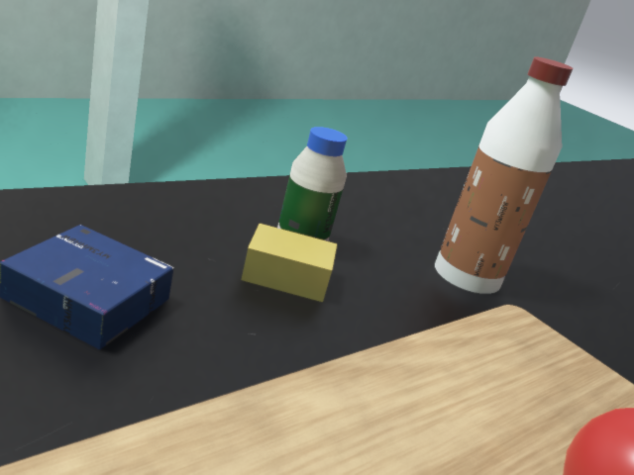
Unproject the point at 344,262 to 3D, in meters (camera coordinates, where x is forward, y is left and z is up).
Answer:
(0.547, -0.023, -0.021)

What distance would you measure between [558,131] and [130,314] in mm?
346

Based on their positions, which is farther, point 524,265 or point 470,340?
point 524,265

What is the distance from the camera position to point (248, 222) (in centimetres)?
57.1

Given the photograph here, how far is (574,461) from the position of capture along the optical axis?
1.094ft

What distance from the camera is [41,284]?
14.88 inches

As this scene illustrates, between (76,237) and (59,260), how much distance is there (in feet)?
0.108

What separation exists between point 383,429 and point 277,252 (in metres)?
0.156

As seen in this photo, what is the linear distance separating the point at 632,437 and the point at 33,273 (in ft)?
1.112

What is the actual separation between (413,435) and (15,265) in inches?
10.24

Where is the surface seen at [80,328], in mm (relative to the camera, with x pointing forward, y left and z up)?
(377, 140, -54)

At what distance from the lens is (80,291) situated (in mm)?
379

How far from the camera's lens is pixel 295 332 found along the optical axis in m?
0.442

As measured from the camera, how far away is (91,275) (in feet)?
1.299

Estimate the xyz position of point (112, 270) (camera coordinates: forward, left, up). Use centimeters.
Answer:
(40.6, 13.0, -2.1)

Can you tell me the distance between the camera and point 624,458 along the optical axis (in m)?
0.311

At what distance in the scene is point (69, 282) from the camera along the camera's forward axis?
384 mm

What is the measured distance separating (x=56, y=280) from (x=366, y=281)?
0.803 feet

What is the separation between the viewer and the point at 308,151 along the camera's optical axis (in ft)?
1.686
